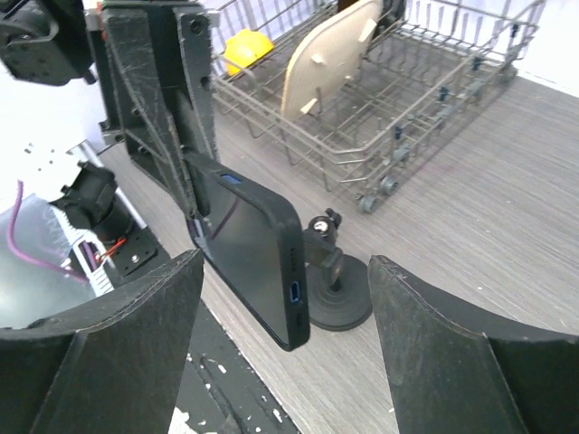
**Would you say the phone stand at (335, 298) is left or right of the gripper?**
right

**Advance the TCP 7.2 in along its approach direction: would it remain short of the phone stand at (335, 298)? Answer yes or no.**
no

